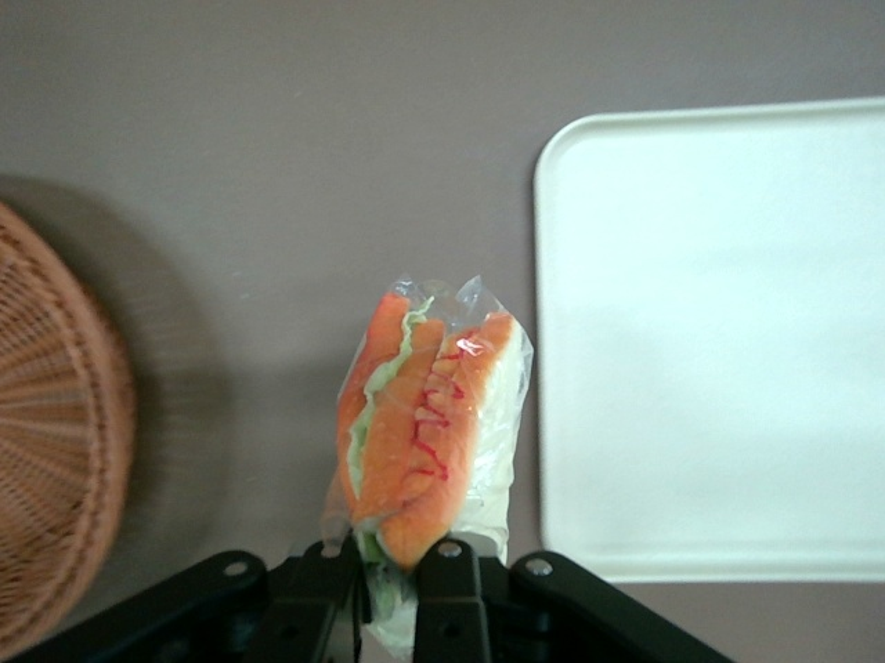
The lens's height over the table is 31 centimetres.
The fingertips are 16 centimetres off the table.
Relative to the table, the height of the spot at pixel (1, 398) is 2 centimetres.
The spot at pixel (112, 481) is 6 centimetres above the table.
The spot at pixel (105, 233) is 0 centimetres above the table.
